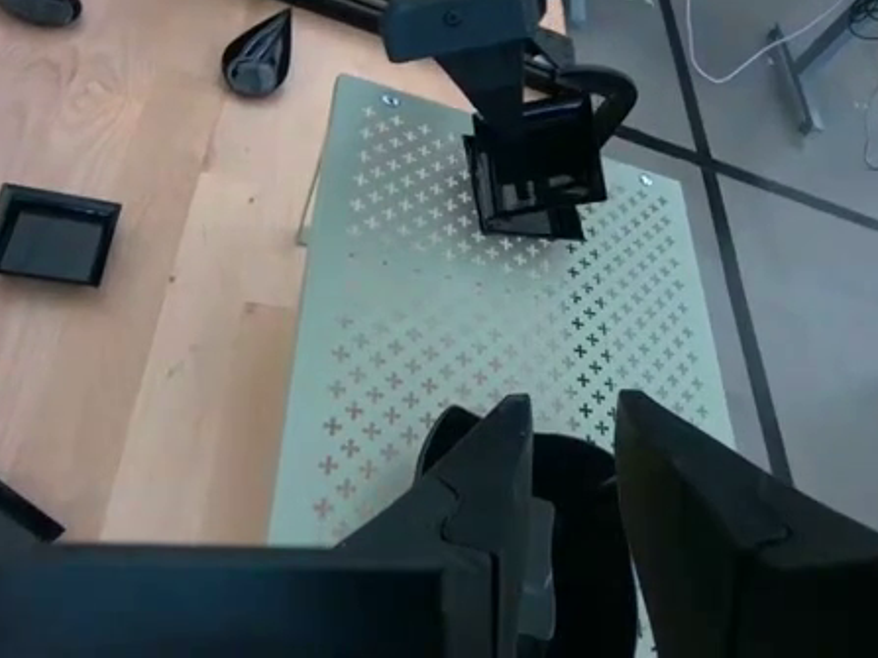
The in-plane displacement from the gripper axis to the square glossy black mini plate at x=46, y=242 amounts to 286 millimeters left and 39 millimeters down.
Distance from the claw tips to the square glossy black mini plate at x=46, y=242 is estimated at 396 millimeters.
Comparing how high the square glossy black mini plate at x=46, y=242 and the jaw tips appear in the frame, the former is higher.
